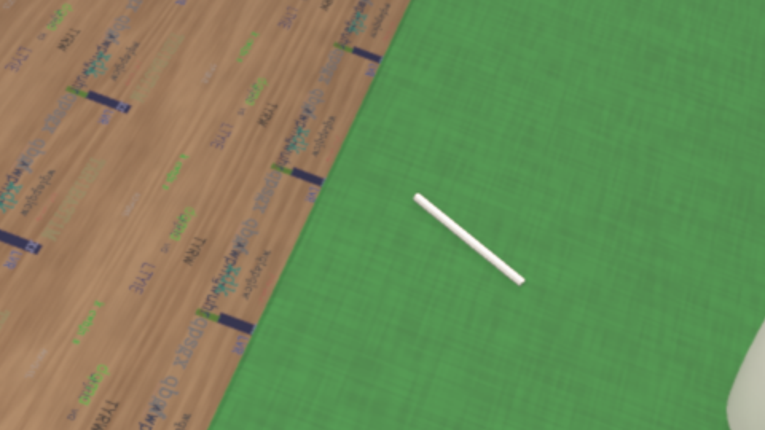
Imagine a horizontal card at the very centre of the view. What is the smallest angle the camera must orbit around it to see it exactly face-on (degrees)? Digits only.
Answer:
47
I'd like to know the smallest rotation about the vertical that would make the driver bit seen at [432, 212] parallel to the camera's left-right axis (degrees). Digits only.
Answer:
42
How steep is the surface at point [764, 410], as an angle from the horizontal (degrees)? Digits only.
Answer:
86
